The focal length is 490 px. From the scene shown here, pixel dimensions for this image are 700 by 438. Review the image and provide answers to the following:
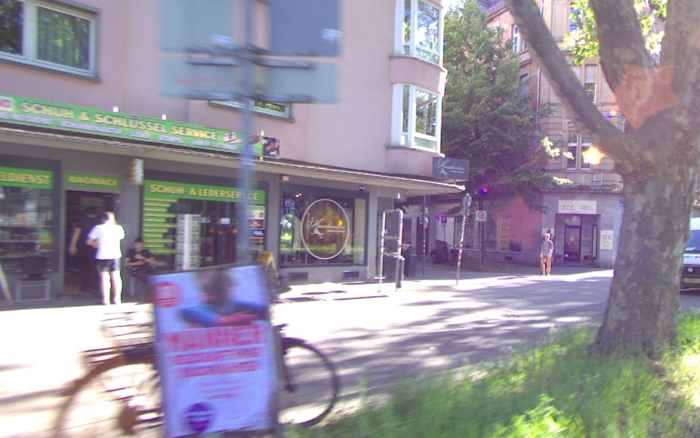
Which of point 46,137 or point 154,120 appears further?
point 154,120

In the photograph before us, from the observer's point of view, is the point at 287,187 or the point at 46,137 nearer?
the point at 46,137

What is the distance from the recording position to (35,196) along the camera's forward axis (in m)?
10.3

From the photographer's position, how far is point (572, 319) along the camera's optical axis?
921cm

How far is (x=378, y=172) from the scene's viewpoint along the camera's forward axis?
13890 millimetres

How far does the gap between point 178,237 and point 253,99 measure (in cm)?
972

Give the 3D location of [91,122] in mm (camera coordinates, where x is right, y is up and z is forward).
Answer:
(-5152, 1834, 10306)

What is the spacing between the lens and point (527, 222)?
27.9 metres

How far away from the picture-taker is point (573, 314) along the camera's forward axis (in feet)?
32.3

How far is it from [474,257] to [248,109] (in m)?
28.0

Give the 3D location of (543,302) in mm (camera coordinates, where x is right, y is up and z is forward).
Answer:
(4765, -1970, 11590)

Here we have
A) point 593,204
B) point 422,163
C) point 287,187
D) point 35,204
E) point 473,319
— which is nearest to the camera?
point 473,319

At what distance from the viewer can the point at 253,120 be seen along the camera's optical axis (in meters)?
2.85

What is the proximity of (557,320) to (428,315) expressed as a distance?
250 centimetres

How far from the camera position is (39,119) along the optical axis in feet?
32.3

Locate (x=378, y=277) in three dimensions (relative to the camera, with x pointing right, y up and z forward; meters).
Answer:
(0.95, -1.81, 15.60)

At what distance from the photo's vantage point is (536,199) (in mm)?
24522

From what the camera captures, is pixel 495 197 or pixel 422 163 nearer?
pixel 422 163

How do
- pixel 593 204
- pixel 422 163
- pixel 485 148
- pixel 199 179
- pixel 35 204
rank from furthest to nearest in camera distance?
pixel 485 148
pixel 593 204
pixel 422 163
pixel 199 179
pixel 35 204

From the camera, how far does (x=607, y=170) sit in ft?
85.6

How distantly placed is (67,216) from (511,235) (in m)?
23.5

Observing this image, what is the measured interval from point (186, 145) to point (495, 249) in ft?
75.6

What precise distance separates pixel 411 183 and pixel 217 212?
19.6ft
